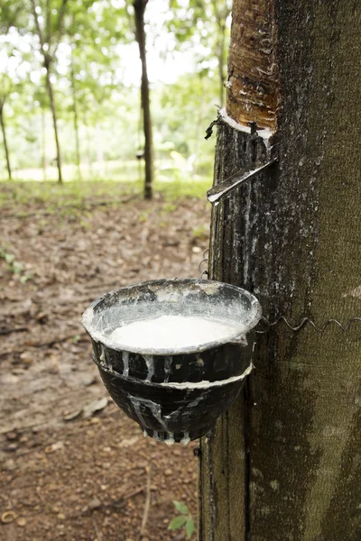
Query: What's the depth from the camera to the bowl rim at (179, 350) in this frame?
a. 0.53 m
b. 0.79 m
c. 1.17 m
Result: a
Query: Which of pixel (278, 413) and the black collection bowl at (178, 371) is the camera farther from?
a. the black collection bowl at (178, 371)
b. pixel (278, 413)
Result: b
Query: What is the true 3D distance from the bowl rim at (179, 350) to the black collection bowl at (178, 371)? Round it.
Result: 0.02 m.
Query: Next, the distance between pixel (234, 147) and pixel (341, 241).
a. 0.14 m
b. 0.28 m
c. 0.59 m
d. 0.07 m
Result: a
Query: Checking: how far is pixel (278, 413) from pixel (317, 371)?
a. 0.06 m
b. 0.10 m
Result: a
